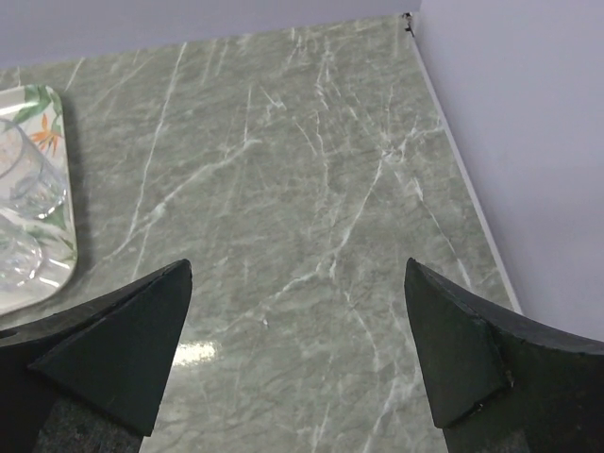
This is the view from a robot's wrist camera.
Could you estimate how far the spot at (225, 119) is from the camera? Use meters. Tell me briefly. Along the camera's viewing axis, the spot at (225, 119) is 0.490 meters out.
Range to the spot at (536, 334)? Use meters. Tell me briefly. The estimated depth of the spot at (536, 334) from the camera is 0.076 meters.
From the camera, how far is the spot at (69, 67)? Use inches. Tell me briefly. The spot at (69, 67) has a depth from the camera of 20.9 inches.
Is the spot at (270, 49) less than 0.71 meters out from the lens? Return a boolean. True
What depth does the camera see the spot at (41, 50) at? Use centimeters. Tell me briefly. From where the picture was taken, the spot at (41, 50) is about 52.7 centimeters away.
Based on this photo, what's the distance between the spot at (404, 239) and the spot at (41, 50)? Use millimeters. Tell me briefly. Taking depth into account, the spot at (404, 239) and the spot at (41, 50) are 569 millimeters apart.
